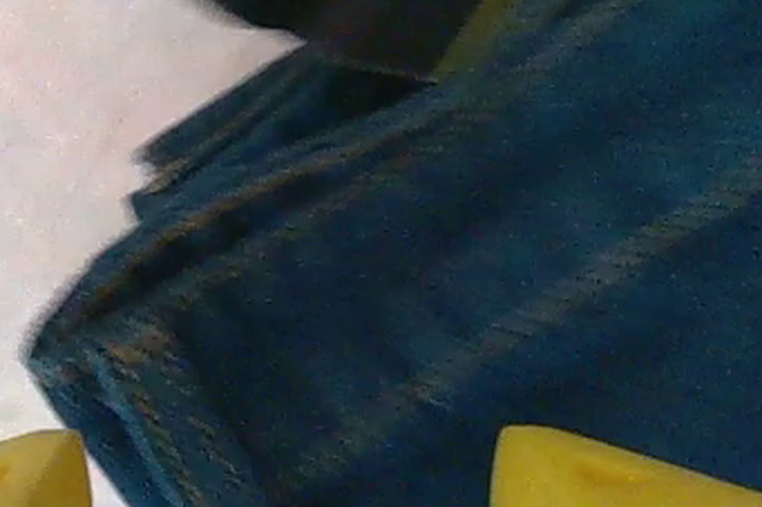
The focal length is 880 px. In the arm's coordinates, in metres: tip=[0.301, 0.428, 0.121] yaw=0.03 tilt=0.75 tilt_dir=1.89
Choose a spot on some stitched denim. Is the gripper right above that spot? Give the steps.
Stitched denim: at (691, 233)
Going straight down, the gripper lands at: (408, 425)
Offset right in the picture ~ 0.058 m
Offset up in the picture ~ 0.037 m
Picture right, in the arm's axes = (cos(yaw), sin(yaw)) = (cos(0.03), sin(0.03)) = (1.000, 0.030)
Picture up, in the arm's axes = (-sin(yaw), cos(yaw)) = (-0.030, 1.000)
Move = offset right * picture right + offset up * picture up = 0.058 * (1.000, 0.030) + 0.037 * (-0.030, 1.000) = (0.057, 0.039) m
Target = tip + move = (0.301, 0.428) + (0.057, 0.039) = (0.358, 0.467) m
Distance to move = sqrt(0.057**2 + 0.039**2) = 0.069 m
Lined up (within 0.02 m)? 0.069 >= 0.02, so no
